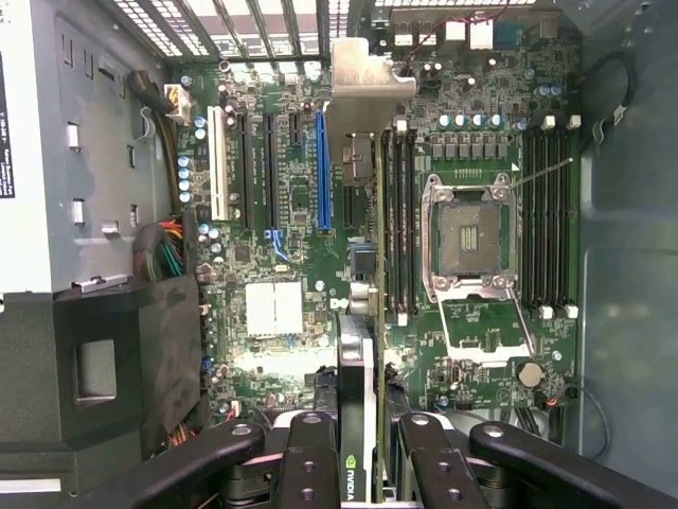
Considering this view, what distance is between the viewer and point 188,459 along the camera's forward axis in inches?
3.34

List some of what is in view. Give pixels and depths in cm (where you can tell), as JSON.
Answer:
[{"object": "motherboard", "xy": [477, 366]}, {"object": "gpu", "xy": [356, 350], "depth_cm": 14.1}]

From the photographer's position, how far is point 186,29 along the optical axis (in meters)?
0.271

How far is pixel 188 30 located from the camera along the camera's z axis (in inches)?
10.75

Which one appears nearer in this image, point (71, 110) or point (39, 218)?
point (39, 218)

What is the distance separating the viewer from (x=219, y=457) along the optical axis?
0.286 feet

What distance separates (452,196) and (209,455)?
287 millimetres

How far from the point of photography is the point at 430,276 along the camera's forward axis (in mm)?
336

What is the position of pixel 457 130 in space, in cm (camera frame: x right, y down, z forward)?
(9.4, -10.2, 33.0)

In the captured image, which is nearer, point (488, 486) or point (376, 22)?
point (488, 486)

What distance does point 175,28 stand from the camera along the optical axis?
0.269 m

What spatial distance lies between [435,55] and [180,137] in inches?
8.28

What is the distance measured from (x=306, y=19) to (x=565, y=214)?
245mm

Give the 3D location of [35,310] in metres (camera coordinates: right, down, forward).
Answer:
(-0.139, 0.023, 0.189)

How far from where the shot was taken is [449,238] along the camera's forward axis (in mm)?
335

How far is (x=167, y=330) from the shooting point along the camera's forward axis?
0.258 m

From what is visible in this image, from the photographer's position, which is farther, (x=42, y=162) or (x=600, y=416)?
(x=600, y=416)

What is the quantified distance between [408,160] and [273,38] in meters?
0.133
